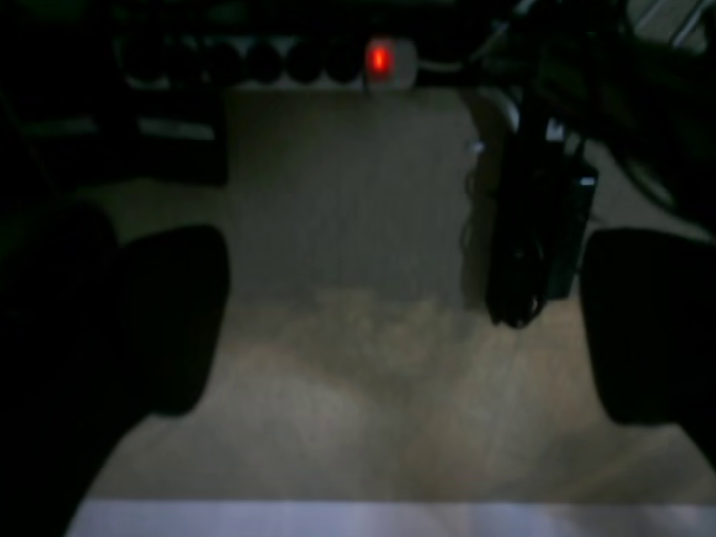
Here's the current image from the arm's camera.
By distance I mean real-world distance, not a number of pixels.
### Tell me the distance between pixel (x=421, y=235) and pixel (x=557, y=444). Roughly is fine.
Roughly 54 cm.

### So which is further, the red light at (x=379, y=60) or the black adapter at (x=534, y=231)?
The black adapter is the more distant one.

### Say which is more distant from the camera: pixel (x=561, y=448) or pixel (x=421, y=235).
It's pixel (x=561, y=448).

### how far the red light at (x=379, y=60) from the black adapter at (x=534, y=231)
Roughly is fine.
Around 29 cm, point to point.

